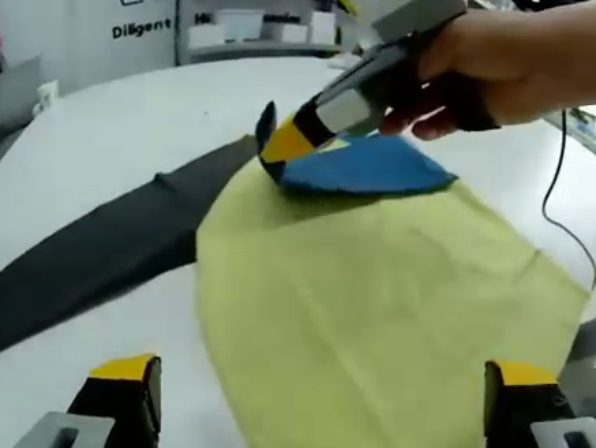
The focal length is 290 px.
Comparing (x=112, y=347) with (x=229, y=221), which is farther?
(x=229, y=221)

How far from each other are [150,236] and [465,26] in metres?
0.283

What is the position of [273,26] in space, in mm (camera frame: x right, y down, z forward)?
(-247, -1717, 2097)

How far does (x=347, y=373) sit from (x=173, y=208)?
214 mm

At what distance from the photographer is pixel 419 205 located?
30.7 centimetres

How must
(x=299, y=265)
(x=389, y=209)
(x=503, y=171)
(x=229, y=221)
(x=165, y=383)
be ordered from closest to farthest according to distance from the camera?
(x=165, y=383) < (x=299, y=265) < (x=229, y=221) < (x=389, y=209) < (x=503, y=171)

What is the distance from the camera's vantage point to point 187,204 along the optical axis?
272mm

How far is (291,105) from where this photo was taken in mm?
528

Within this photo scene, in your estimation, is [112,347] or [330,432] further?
[112,347]

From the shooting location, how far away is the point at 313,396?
14.9cm

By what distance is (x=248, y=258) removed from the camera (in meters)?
0.227

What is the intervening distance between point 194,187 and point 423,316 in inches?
9.88

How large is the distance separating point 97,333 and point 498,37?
0.320 meters

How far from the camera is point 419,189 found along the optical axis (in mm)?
330

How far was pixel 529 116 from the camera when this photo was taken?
13.3cm

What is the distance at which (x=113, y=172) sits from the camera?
31.4 cm

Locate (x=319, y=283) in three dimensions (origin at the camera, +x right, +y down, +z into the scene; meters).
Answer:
(0.016, 0.045, 0.216)

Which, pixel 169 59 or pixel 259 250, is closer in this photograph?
pixel 259 250

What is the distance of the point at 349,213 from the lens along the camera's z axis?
28.3 centimetres

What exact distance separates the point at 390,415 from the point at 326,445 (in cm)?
4.3

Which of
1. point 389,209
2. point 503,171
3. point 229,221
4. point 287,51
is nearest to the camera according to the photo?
point 229,221

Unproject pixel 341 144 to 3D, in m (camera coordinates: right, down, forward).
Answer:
(0.061, -0.113, 0.397)

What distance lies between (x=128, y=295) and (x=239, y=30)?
2.394 meters
